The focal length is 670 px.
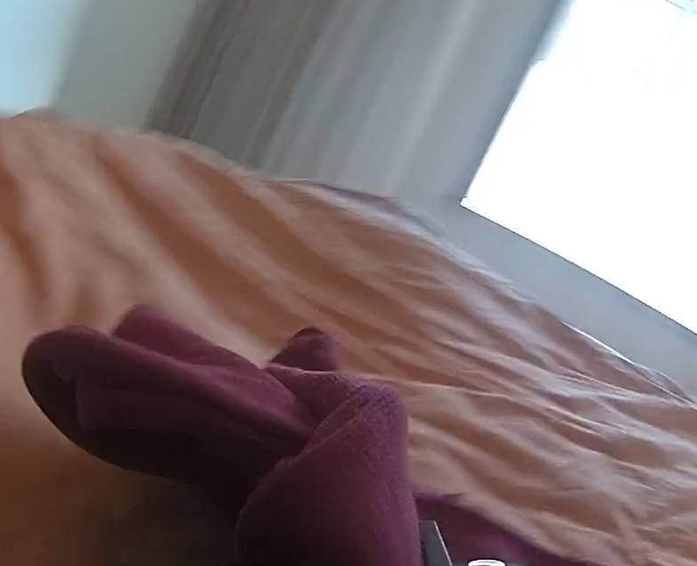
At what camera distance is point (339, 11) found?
2636 mm

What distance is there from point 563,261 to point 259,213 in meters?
2.27

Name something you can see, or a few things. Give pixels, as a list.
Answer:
- maroon garment (344,467)

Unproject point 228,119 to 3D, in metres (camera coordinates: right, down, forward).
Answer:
(-0.512, -0.706, 2.784)

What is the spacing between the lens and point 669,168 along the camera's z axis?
2.82m

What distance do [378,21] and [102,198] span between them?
2383 mm

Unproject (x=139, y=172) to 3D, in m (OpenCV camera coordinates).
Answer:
(-0.182, -0.100, 0.562)

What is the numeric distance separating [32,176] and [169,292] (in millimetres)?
139

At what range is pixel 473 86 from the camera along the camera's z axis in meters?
2.67

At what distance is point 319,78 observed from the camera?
106.35 inches

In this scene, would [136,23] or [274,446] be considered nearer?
[274,446]

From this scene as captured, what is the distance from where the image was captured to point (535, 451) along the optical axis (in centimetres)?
43.4

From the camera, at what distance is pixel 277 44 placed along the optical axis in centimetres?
270.0

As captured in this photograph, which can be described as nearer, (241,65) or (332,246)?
(332,246)

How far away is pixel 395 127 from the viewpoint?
265.9 centimetres

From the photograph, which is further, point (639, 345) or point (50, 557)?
point (639, 345)

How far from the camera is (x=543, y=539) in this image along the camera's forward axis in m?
0.35

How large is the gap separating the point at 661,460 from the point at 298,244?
0.40m
